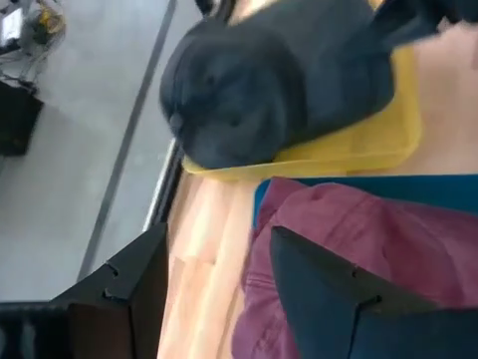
- From the jaws, how far left or right is the crown at (272,81)?
- Roughly 6.6 cm right for the crown at (272,81).
- fingertips—the maroon hat at (370,229) distance?
- Estimated at 17.3 cm.
- Does pointing the jaws straight at the crown at (272,81) require an upward or a downward shift in the gripper camera image?
- I'd say up.
- How far forward must the end effector still travel before its fingertips draw even with the crown at (272,81)?
- Approx. 23.3 cm.
